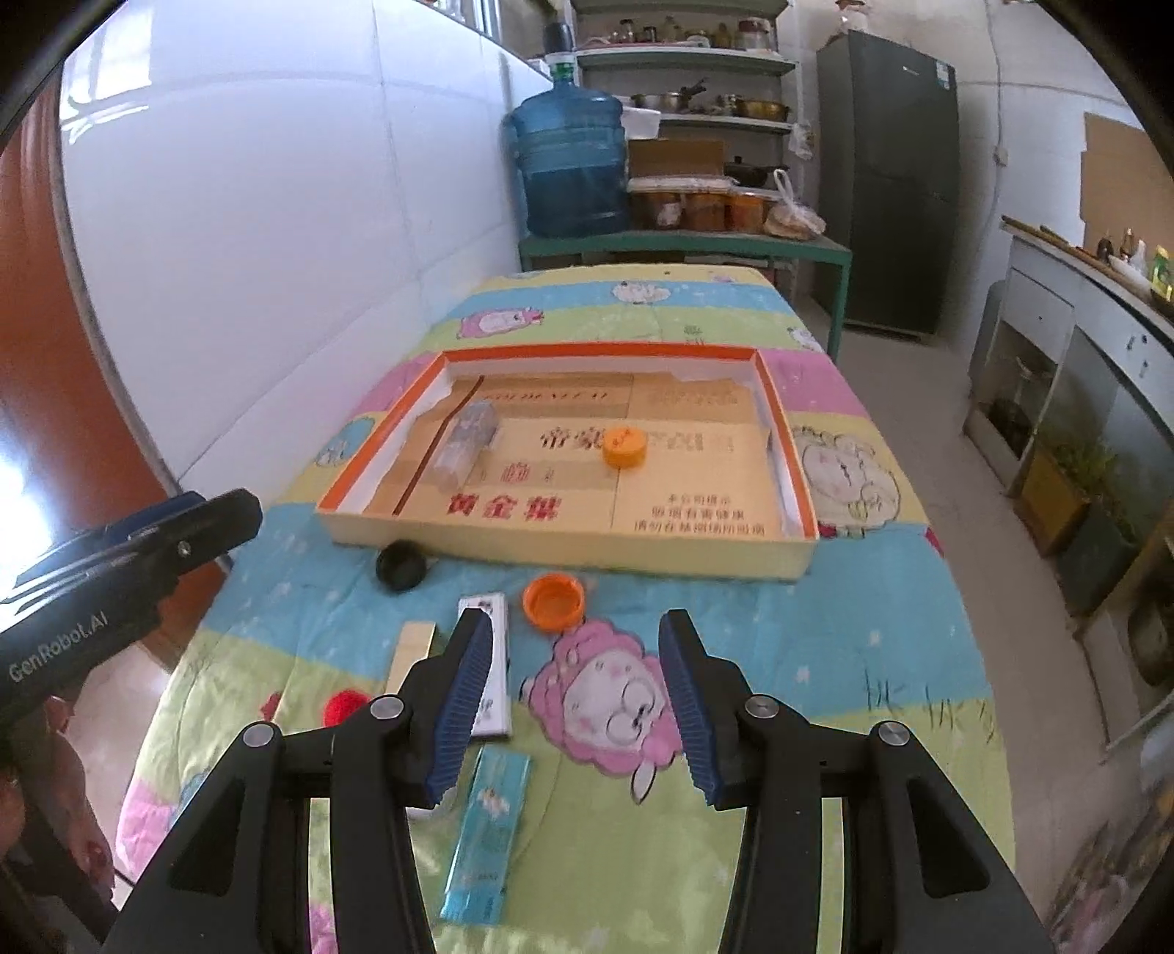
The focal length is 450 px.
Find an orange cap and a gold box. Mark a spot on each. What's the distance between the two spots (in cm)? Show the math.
Orange cap: pixel (624, 448), depth ≈ 29.8 cm
Gold box: pixel (412, 649), depth ≈ 20.2 cm
Gap across the image ≈ 15.5 cm
Depth gap = 29.8 - 20.2 = 9.6 cm
Distance = sqrt(gap across the image^2 + depth gap^2) = sqrt(15.5^2 + 9.6^2) = 18.2 cm
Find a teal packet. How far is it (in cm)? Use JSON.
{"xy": [485, 837], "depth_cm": 14.0}
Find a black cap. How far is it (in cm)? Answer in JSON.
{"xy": [400, 565], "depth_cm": 24.9}
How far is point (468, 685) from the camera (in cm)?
9.5
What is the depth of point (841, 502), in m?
0.266
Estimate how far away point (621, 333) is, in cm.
48.2
